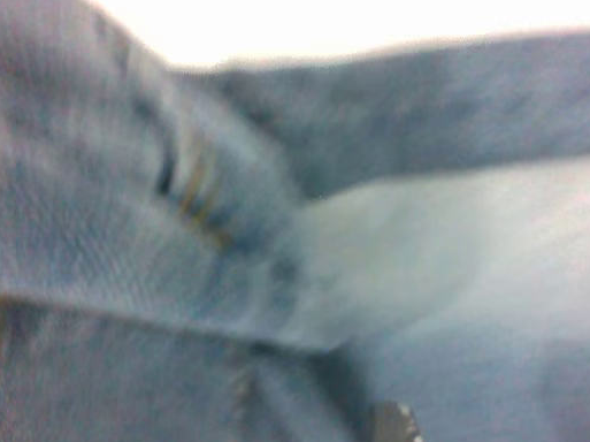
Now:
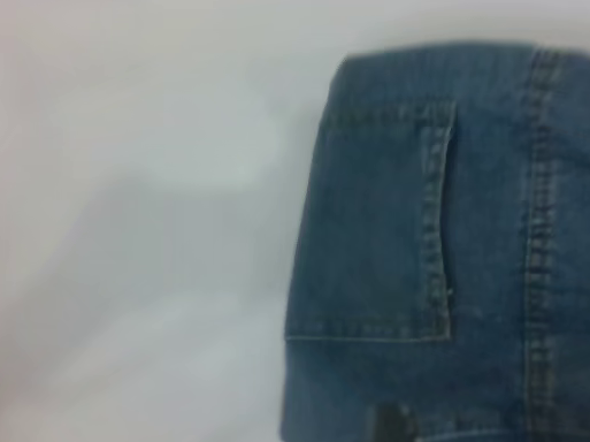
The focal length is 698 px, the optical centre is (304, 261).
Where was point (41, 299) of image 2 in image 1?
out of view
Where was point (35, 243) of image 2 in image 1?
out of view
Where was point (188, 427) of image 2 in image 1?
out of view
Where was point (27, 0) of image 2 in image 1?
out of view
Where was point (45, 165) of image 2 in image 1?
out of view
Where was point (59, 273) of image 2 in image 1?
out of view
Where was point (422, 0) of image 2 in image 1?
out of view
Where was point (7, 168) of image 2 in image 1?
out of view
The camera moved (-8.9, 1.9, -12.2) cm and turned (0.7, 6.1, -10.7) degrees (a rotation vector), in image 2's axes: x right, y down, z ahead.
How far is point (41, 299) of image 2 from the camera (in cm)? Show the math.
Match in image 1: out of view, so can't triangulate
Depth ≈ 46.8 cm
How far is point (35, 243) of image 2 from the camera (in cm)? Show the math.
Match in image 1: out of view, so can't triangulate
Depth ≈ 47.3 cm
